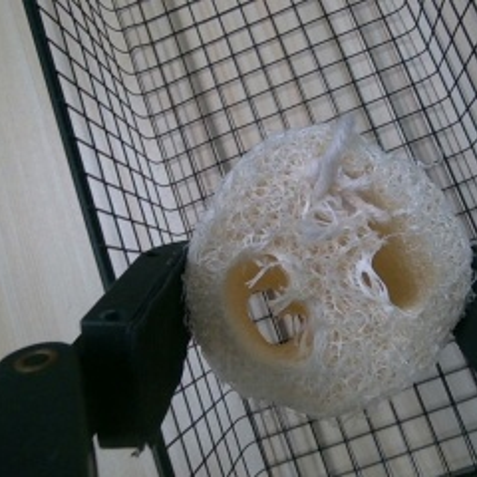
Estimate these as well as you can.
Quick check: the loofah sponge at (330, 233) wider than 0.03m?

yes

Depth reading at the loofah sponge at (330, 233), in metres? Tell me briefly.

0.077m, roughly.

